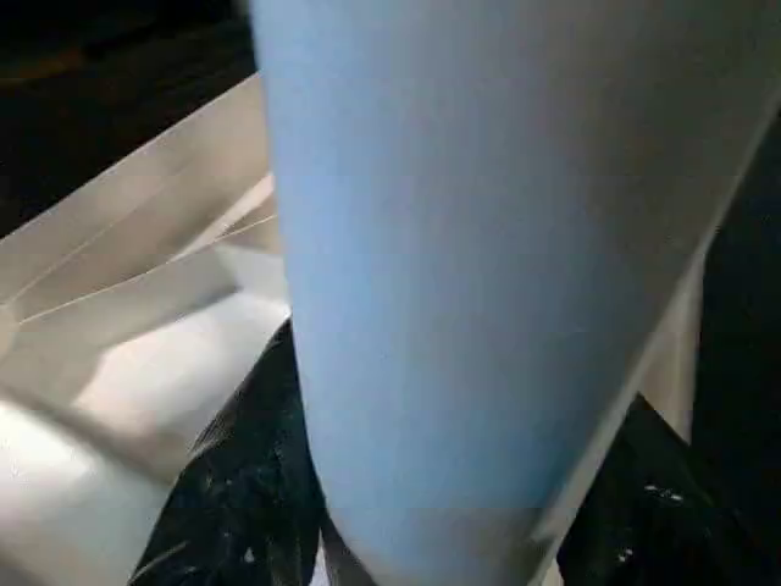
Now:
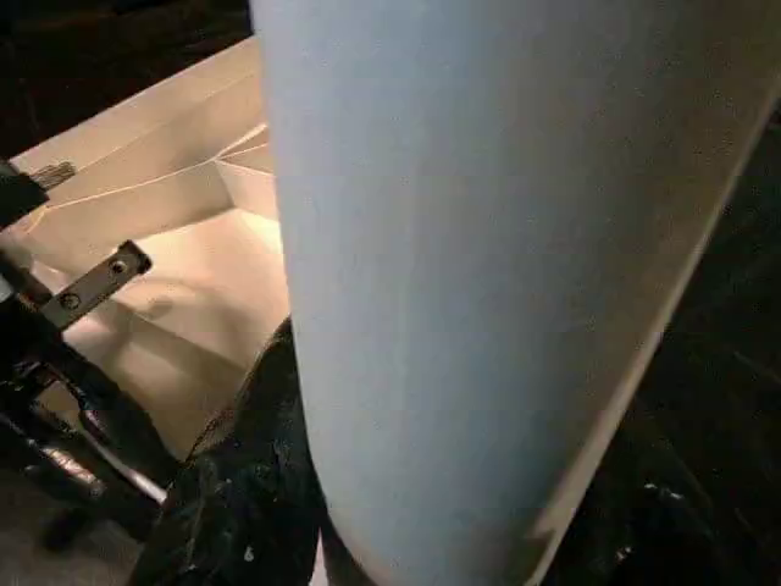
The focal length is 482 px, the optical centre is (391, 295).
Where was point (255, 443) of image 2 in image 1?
on the gripper
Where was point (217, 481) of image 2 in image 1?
on the gripper
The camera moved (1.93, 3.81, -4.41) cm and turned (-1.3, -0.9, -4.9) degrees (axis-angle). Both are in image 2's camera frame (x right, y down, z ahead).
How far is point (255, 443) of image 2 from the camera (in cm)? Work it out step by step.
Match in image 1: it moves with the camera, so can't triangulate
Depth by eye ≈ 6.6 cm
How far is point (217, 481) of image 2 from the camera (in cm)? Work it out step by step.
Match in image 1: it moves with the camera, so can't triangulate
Depth by eye ≈ 6.1 cm
